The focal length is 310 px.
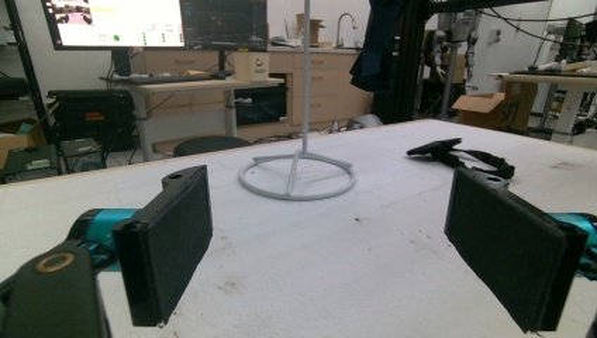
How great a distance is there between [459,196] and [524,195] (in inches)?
11.93

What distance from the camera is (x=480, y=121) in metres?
2.075

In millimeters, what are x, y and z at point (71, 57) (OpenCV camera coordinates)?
(-1840, -904, 2447)

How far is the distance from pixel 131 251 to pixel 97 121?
9.123 feet

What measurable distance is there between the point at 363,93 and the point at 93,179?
335.5cm

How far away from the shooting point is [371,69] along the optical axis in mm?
294

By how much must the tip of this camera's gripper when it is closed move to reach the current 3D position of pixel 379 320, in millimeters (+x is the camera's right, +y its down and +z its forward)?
(35, 76, 53)

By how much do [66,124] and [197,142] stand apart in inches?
65.28

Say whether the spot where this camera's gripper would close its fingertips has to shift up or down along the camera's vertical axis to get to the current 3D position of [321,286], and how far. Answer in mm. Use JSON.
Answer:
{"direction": "down", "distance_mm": 66}

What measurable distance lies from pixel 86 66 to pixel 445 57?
3582 mm

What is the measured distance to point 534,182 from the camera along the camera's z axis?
0.359 meters

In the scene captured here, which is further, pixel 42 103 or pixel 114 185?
pixel 42 103

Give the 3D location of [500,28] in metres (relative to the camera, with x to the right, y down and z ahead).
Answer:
(2.638, -1.832, 3.963)

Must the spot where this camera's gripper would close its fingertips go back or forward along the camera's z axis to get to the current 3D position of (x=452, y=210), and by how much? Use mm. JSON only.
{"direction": "back", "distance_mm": 18}

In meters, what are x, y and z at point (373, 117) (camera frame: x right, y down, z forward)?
(0.627, -0.429, 2.557)

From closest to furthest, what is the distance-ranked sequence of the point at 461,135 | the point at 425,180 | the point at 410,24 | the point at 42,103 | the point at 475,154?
the point at 425,180 → the point at 475,154 → the point at 461,135 → the point at 410,24 → the point at 42,103

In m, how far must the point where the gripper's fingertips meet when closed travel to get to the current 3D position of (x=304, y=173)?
0.259

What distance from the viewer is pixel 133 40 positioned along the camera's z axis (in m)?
1.469

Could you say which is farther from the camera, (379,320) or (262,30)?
(262,30)

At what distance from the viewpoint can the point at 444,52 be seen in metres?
3.438

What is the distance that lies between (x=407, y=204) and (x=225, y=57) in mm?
1910

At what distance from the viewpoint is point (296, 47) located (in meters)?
2.851

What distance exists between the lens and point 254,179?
35.4 cm

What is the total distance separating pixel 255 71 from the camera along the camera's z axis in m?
1.617

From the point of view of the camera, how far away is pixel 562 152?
0.480 metres

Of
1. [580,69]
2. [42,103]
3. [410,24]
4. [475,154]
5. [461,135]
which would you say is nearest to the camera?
[475,154]

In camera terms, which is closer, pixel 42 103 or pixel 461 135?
pixel 461 135
